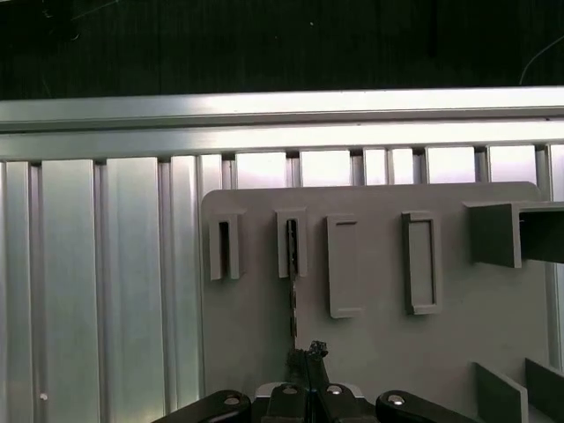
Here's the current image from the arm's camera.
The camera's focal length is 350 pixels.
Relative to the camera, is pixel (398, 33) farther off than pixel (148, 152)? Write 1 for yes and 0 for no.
1
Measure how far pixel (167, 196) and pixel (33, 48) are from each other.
Looks like 113.4 cm.
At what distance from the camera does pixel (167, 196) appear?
21.5 cm.
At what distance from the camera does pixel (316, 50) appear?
Somewhere near 103.1 cm.
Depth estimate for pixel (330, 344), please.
The camera is 20.8 cm from pixel (330, 344).
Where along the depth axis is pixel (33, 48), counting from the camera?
About 101.0 cm from the camera.
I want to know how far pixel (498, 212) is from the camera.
Looks like 18.4 cm.
